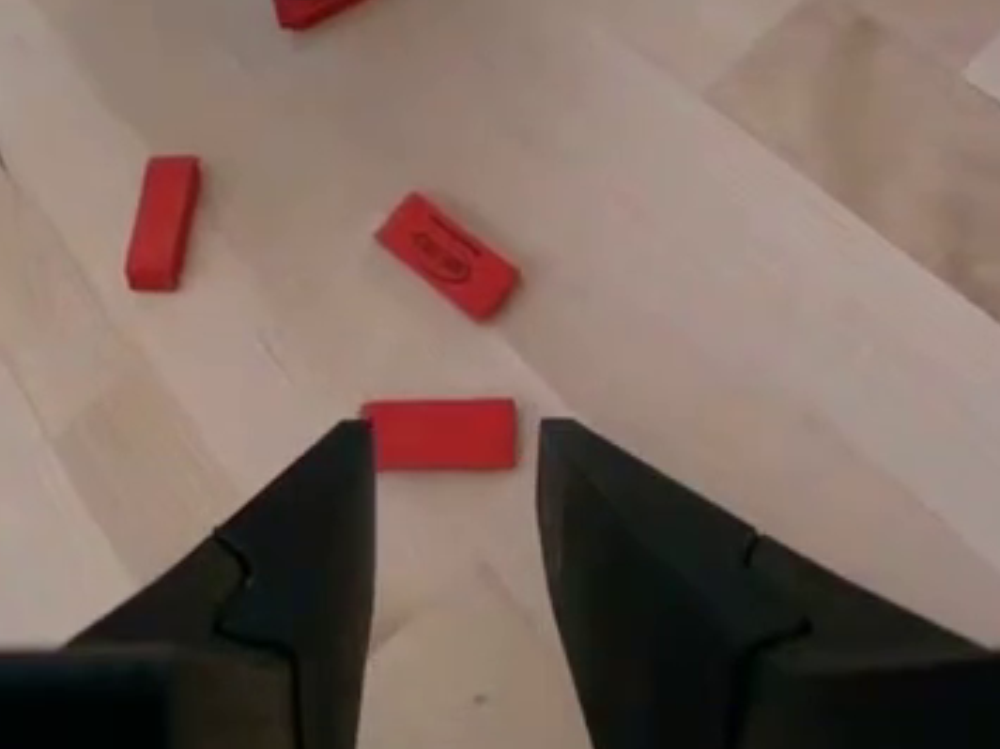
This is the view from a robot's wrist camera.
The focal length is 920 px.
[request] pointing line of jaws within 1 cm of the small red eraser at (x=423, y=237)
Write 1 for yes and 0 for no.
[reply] 0
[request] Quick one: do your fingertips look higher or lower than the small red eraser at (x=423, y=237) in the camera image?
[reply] lower
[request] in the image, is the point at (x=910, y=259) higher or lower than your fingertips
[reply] higher
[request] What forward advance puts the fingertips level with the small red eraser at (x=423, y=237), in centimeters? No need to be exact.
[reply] approximately 18 cm
